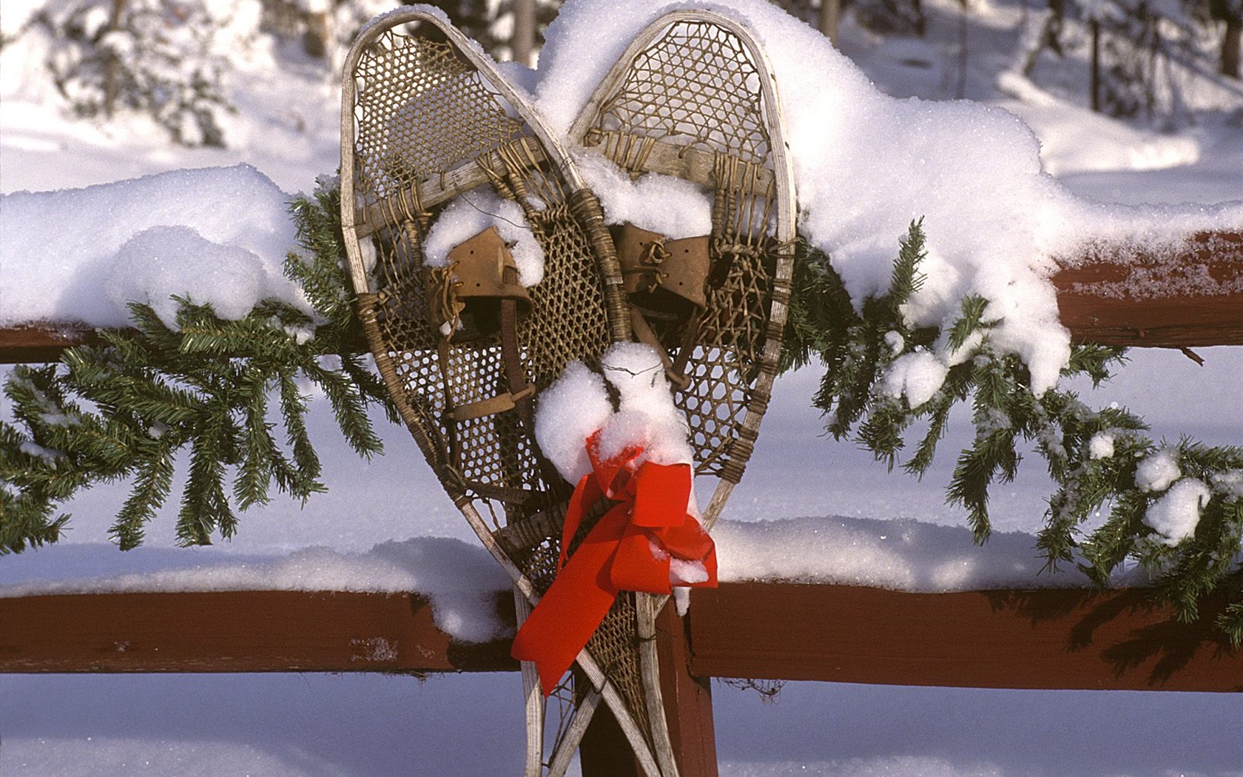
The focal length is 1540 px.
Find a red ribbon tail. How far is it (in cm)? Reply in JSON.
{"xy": [572, 604], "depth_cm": 215.3}
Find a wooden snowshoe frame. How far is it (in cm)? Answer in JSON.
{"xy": [752, 193], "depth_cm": 213.3}
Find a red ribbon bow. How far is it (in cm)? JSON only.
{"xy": [613, 553], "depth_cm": 212.5}
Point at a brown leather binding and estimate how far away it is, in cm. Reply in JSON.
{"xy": [473, 287], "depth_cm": 214.6}
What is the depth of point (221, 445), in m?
2.339
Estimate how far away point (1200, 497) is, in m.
2.066
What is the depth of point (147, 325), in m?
2.254
